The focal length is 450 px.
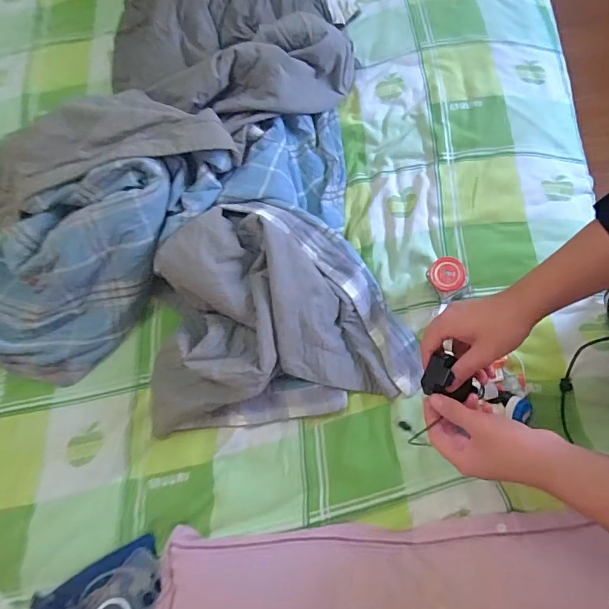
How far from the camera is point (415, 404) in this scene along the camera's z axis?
769 millimetres

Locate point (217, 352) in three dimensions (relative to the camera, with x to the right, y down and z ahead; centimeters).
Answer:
(-13.5, 7.2, 77.6)

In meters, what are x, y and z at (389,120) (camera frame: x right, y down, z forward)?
(0.190, -0.410, 0.934)

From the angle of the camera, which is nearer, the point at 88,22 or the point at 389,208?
the point at 389,208

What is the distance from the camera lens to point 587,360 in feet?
2.401

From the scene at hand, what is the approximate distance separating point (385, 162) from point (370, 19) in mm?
400

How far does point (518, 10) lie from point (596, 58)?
27.49 inches

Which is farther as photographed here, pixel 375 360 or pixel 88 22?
pixel 88 22

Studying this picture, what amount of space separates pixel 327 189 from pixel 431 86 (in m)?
0.350

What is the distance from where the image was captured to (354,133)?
95.1 centimetres

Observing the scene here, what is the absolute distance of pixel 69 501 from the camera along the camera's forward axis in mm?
870

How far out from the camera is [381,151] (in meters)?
0.918

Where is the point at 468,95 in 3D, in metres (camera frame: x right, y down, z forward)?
(0.366, -0.465, 0.905)

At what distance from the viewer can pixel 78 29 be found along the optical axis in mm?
1154

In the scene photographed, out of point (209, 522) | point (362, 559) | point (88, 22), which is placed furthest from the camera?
point (88, 22)

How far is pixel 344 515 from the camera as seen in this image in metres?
0.761

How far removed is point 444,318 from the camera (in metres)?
0.488

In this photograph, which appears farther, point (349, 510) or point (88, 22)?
point (88, 22)

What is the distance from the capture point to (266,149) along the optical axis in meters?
0.878

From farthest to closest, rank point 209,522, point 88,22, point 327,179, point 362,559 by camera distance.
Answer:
point 88,22 > point 327,179 > point 209,522 > point 362,559

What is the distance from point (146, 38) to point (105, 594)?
1.058 m

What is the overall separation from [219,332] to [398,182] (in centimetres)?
45.7

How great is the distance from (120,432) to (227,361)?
0.260 metres
